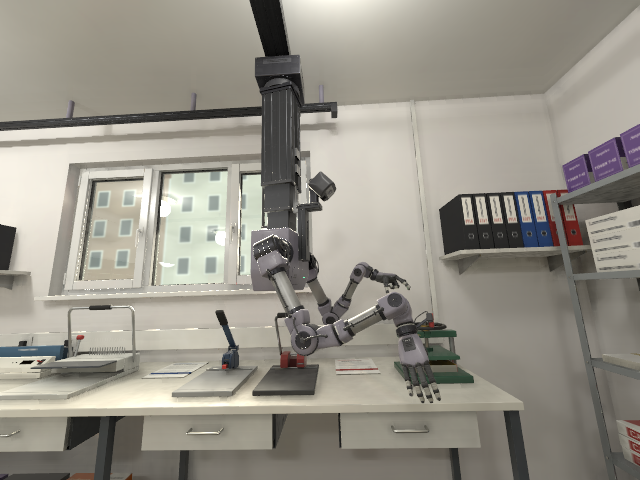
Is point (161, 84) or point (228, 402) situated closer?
point (228, 402)

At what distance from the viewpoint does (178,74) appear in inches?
64.09

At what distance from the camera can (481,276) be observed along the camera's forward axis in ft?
5.488

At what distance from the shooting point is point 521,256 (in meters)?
1.633

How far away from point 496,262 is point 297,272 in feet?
4.408

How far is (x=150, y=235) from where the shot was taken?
191.5 cm

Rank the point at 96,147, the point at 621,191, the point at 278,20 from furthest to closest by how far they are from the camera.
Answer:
the point at 96,147 > the point at 621,191 > the point at 278,20

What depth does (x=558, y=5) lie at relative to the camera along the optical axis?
129.5cm

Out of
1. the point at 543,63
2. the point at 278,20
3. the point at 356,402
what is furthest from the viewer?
the point at 543,63

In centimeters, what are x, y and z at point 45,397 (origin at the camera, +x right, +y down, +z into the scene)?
(-112.9, 64.8, 108.1)

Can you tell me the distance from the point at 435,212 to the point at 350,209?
568 millimetres

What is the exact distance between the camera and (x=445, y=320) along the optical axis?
1633mm

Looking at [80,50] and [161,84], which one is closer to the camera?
[80,50]

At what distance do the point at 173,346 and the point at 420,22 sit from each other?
2.314 metres

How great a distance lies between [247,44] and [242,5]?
0.665 feet

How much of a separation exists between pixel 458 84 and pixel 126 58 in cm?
206.6

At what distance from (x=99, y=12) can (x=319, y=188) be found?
1.365 m

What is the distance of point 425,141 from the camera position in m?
1.865

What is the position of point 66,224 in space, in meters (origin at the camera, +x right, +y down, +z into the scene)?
(-1.854, -0.113, 1.923)

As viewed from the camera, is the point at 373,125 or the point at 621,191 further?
the point at 373,125

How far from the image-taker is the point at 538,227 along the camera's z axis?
4.682ft

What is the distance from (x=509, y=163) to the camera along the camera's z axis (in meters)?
1.806

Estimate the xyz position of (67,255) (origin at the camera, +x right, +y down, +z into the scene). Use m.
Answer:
(-1.840, 0.113, 1.916)
